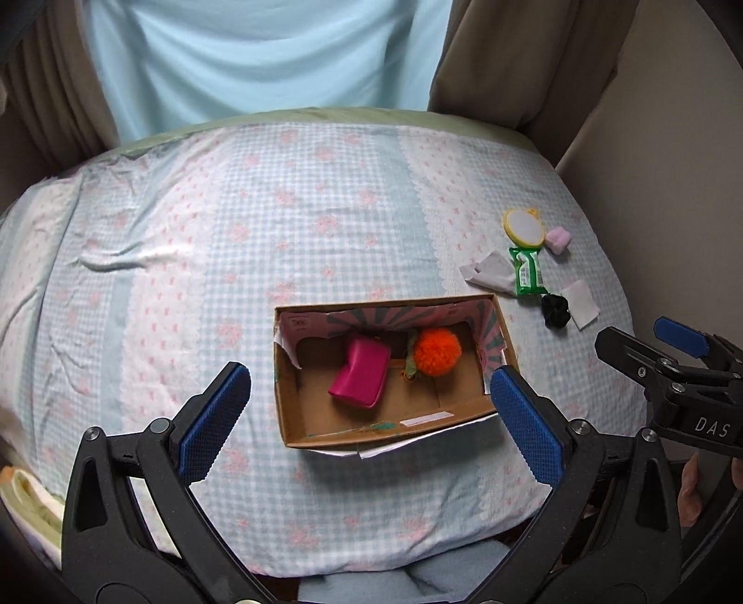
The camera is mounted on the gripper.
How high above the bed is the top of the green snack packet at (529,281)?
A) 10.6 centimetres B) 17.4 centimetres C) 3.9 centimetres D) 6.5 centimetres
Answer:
C) 3.9 centimetres
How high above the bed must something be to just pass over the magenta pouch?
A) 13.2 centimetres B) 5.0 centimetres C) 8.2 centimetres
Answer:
B) 5.0 centimetres
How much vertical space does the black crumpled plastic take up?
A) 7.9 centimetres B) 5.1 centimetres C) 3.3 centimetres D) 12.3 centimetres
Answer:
C) 3.3 centimetres
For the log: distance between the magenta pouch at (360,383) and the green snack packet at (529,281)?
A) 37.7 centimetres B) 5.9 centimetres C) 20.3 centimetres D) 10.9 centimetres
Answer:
A) 37.7 centimetres
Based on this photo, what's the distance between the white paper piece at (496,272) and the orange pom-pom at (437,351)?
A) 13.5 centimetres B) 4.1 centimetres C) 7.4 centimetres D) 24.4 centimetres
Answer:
D) 24.4 centimetres
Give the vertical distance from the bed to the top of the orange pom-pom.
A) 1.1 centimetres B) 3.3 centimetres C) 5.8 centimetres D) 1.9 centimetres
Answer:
C) 5.8 centimetres
